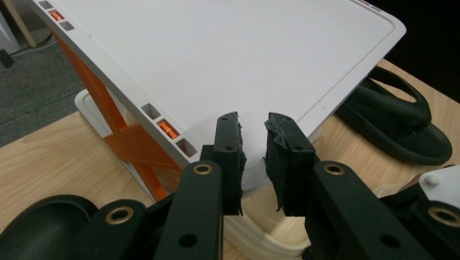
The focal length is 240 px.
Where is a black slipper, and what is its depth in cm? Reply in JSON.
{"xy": [392, 120], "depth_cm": 35.5}
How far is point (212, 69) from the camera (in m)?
0.147
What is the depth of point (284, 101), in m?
0.136
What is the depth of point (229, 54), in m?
0.162
